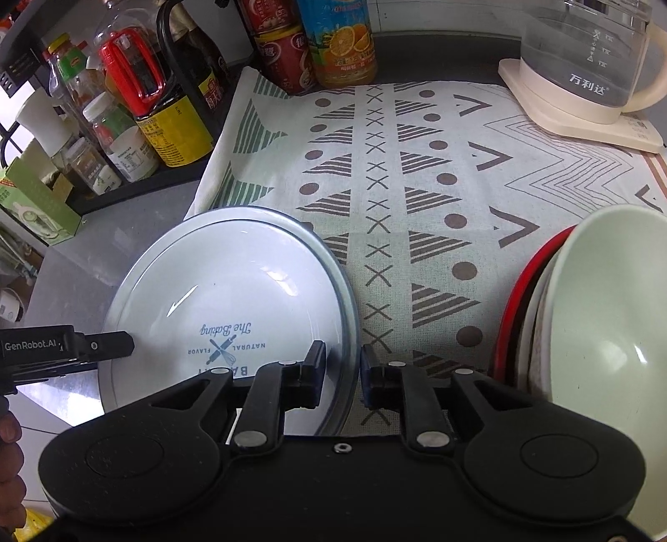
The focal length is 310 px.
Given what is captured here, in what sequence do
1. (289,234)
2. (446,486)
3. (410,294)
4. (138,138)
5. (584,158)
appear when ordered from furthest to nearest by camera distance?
(138,138), (584,158), (410,294), (289,234), (446,486)

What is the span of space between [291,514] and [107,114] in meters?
0.404

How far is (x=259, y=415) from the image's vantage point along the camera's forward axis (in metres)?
0.065

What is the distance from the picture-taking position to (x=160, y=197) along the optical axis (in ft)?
1.045

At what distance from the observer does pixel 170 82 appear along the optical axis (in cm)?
21.7

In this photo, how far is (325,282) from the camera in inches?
6.12

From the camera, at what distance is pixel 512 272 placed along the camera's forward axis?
19.9 cm

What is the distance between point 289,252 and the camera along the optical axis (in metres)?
0.171

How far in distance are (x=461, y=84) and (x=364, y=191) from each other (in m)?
0.206

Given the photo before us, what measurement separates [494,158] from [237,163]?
0.250 metres

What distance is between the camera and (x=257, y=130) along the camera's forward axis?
0.308 metres

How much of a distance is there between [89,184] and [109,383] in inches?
12.67

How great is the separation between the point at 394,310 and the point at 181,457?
0.562 feet

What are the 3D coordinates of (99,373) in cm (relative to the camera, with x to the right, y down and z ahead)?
(-16.3, 6.6, 15.2)

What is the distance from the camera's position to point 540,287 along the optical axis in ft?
0.344

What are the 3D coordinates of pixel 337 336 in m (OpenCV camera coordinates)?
(-0.002, 0.028, 0.142)

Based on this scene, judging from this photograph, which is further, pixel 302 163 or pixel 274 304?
pixel 302 163

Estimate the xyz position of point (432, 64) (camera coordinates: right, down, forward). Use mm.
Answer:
(118, -274, 324)

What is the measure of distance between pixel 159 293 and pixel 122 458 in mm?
171

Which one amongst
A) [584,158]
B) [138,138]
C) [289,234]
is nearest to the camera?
[289,234]

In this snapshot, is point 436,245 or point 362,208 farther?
point 362,208

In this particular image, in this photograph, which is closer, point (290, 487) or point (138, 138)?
point (290, 487)

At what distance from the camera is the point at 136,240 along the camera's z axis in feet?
0.968
